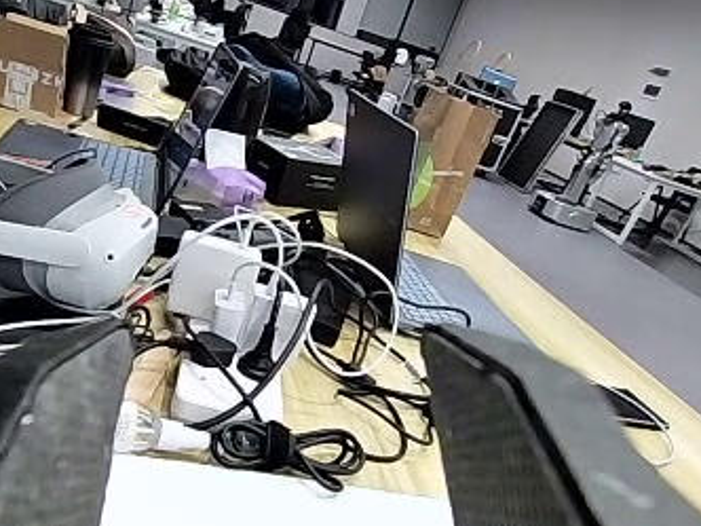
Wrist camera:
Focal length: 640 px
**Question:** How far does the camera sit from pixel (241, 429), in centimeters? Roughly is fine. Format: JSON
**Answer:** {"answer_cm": 47}

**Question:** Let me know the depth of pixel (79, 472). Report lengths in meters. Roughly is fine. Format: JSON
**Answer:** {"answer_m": 0.08}

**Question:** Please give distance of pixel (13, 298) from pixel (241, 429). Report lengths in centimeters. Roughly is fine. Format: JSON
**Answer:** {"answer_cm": 23}

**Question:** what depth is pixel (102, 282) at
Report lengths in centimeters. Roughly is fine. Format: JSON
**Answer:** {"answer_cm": 49}

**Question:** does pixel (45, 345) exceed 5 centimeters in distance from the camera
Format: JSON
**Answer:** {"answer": true}

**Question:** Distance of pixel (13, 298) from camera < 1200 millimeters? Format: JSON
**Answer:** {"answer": true}

